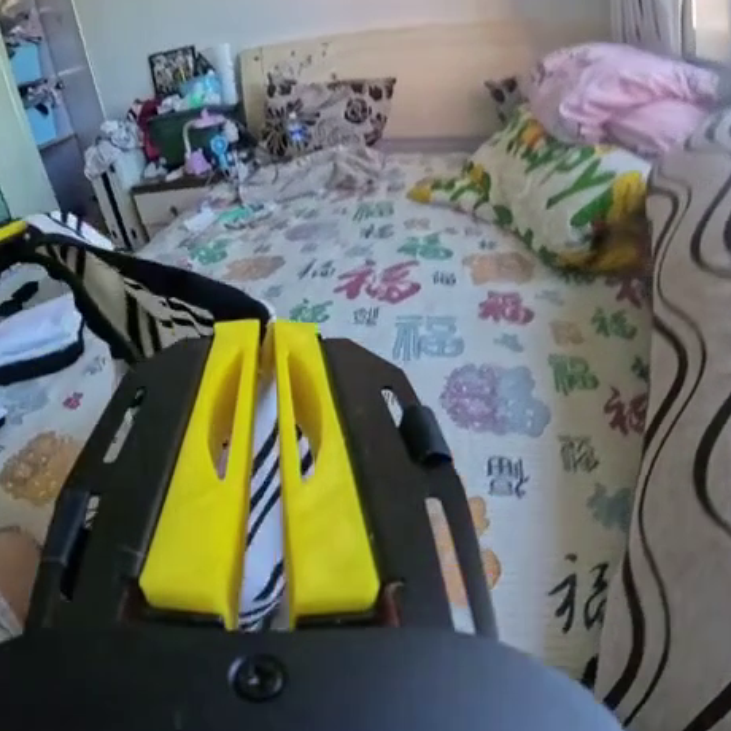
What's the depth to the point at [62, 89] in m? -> 2.41 metres
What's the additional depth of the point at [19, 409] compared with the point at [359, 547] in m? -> 0.70 metres
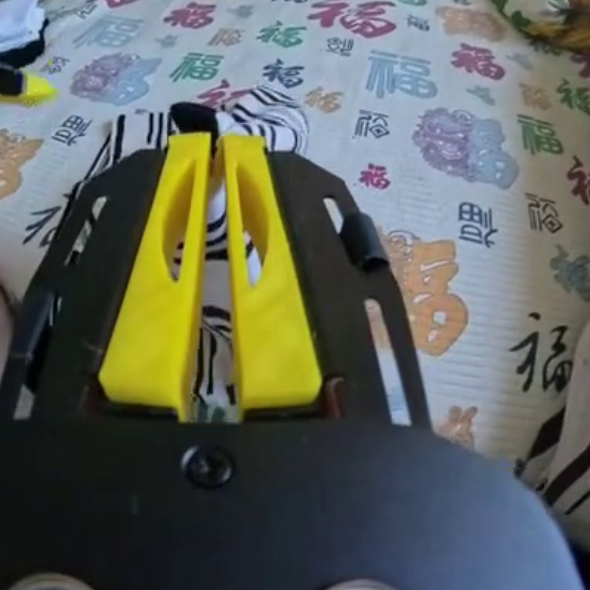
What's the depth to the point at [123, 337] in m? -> 0.07 metres
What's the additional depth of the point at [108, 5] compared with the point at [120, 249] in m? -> 0.72 metres
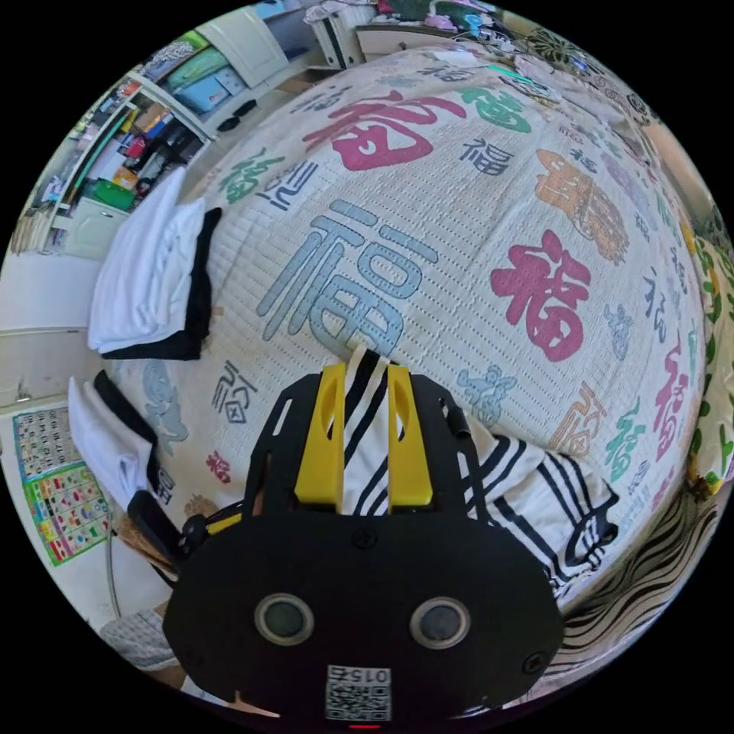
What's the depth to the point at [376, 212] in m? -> 0.16 metres
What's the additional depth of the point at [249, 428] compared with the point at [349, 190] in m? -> 0.04 metres
